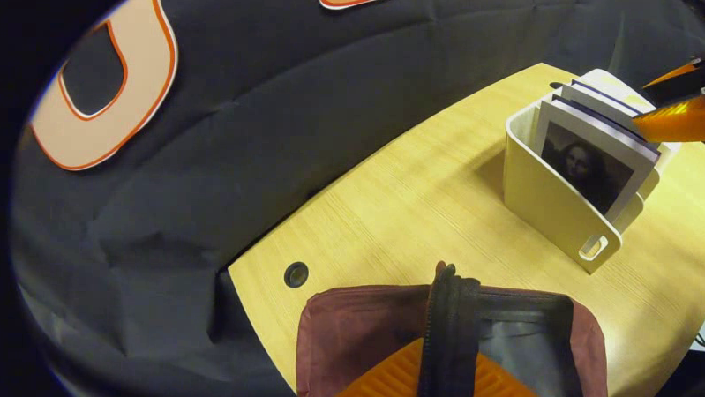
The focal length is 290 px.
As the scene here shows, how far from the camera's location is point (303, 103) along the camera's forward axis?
1.372ft

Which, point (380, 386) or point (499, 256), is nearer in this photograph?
point (380, 386)

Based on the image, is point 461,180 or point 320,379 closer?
point 320,379

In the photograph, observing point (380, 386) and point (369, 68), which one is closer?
point (380, 386)

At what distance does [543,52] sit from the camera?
0.581 metres

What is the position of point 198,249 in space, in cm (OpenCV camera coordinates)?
(-33.7, 10.5, 53.3)

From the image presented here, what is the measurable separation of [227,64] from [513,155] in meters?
0.421

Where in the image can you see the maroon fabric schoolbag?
[361, 329]

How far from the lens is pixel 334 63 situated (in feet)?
1.269

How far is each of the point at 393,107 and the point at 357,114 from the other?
8.1cm

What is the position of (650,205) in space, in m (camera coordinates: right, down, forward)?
(0.567, -0.009, 0.320)

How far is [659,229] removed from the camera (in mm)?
286

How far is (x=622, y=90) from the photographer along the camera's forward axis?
12.62 inches

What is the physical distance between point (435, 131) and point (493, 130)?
0.140 metres

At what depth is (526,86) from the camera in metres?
0.660

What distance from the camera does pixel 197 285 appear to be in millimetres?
535

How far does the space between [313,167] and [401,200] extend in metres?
0.188

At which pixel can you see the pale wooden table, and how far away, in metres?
(414, 201), 0.538 metres

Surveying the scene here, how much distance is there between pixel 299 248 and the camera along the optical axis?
1.871 feet

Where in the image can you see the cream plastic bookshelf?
(555, 205)
